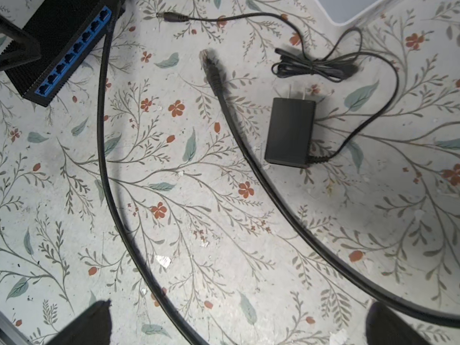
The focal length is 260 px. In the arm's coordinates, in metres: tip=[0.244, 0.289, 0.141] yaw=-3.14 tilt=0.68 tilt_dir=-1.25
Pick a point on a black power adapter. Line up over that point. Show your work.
Black power adapter: pixel (292, 112)
Spot straight below the gripper: (275, 259)
Gap right in the picture ≈ 0.020 m
Gap up in the picture ≈ 0.111 m
Picture right, in the arm's axes = (cos(yaw), sin(yaw)) = (cos(-3.14), sin(-3.14)) = (-1.000, -0.002)
Picture up, in the arm's axes = (-sin(yaw), cos(yaw)) = (0.002, -1.000)
Move = gap right × picture right + gap up × picture up = 0.020 × (-1.000, -0.002) + 0.111 × (0.002, -1.000) = (-0.020, -0.111) m
Goal = tip + move = (0.244, 0.289) + (-0.020, -0.111) = (0.224, 0.178) m
Length of the move = √((-0.020)² + (-0.111)²) = 0.113 m
Lined up to begin with (within 0.02 m)? 0.113 ≥ 0.02, so no
